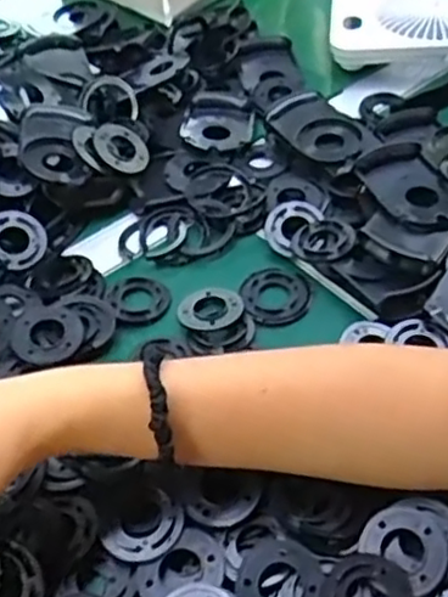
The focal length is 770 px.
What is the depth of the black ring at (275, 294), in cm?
53.7
